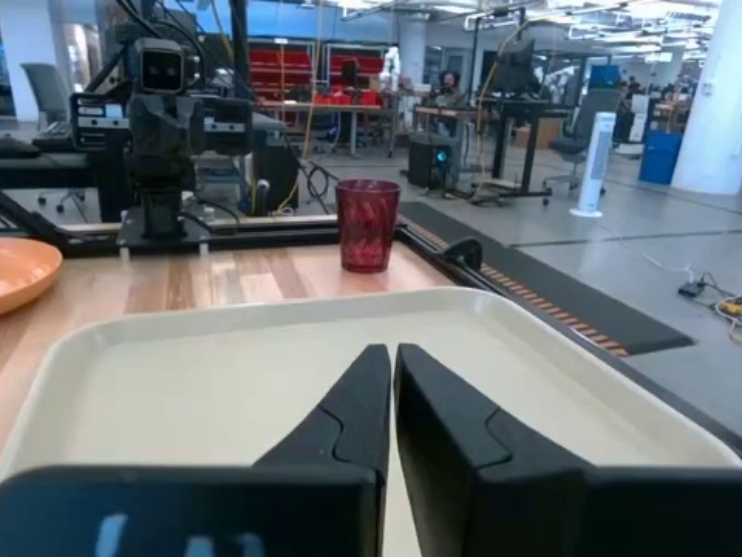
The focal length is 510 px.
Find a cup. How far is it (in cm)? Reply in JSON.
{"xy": [367, 198], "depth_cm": 63.8}
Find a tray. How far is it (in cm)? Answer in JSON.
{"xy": [175, 387], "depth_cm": 40.8}
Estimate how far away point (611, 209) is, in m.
4.520
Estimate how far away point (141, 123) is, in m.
0.515
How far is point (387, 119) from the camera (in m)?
5.295
